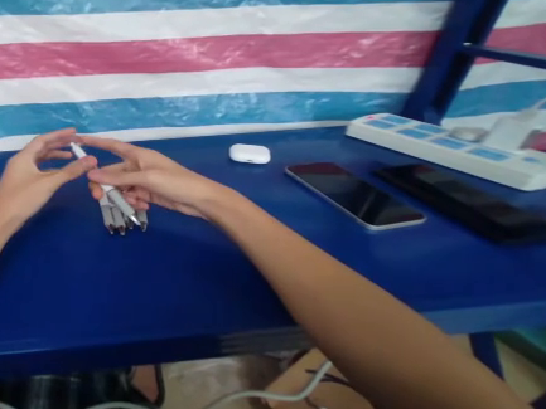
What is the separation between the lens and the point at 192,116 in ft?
2.25

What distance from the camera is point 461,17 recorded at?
69.8cm

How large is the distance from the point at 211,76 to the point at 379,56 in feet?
0.86

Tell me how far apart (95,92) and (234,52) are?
24.5cm

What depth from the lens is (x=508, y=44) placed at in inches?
31.18

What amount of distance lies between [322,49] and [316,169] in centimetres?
33.0

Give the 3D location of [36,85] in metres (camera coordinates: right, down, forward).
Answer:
(-0.318, -0.224, 0.499)

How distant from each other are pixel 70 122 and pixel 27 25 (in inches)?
8.34

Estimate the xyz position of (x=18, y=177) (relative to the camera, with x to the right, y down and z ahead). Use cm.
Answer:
(-23.6, -2.3, 35.0)

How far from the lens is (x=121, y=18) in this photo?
493 millimetres

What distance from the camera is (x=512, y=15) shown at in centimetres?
75.0

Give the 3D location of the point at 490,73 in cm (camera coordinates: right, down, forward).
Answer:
(33.8, -29.9, 85.6)

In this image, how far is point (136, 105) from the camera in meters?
0.62

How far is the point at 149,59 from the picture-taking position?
559 mm

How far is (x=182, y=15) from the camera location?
544 millimetres

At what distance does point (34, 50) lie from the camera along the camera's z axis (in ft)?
1.52
